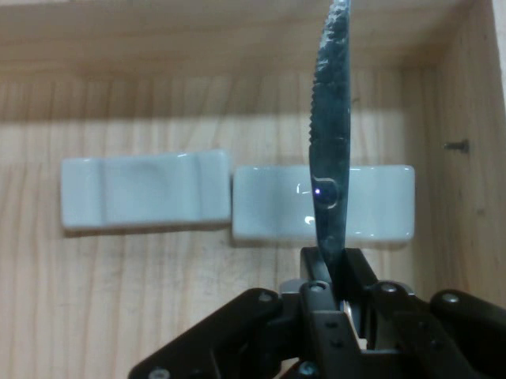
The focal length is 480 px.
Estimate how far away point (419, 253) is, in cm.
29.0
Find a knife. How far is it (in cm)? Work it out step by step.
Position in the image: (331, 141)
Edges: (310, 131), (349, 132)
Size in the image = √((349 − 310)² + (132 − 131)²) = 39 px
Real size ≈ 1.4 cm
Depth = focal length × real size ÷ size in the image = 480 × 1.4 ÷ 39 = 17.2 cm
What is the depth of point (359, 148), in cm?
31.0
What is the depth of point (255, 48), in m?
0.29
